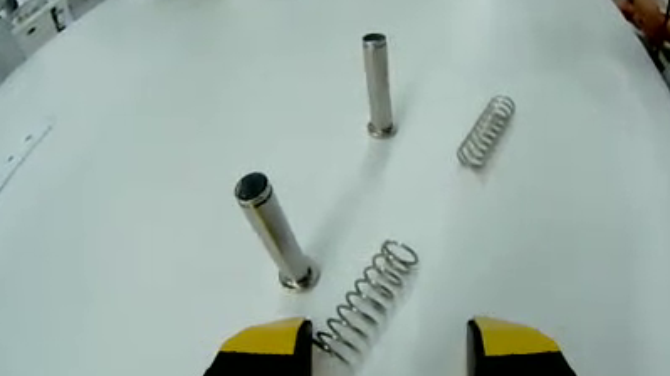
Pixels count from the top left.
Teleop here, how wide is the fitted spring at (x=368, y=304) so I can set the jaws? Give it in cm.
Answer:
1.7 cm
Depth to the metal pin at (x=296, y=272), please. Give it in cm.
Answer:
13.0 cm
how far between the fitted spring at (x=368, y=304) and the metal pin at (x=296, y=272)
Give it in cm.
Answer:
3.0 cm
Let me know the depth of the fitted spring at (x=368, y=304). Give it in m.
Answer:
0.130 m
